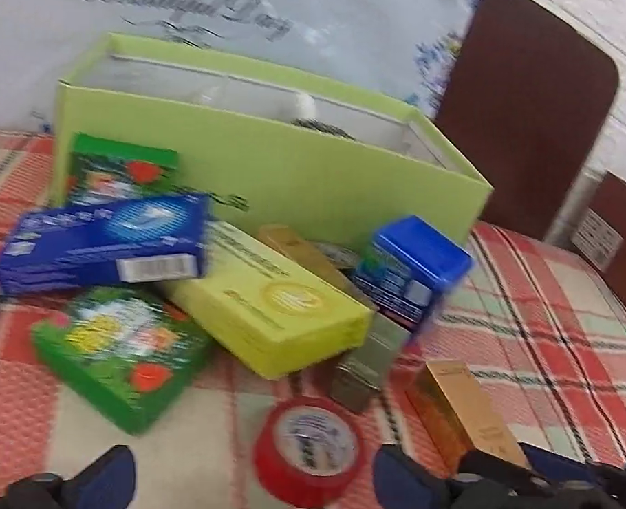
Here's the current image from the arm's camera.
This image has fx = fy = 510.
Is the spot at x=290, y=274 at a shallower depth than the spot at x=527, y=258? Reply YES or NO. YES
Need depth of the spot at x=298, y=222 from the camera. roughly 32.6 centimetres
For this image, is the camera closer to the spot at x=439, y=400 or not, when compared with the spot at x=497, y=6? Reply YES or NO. YES
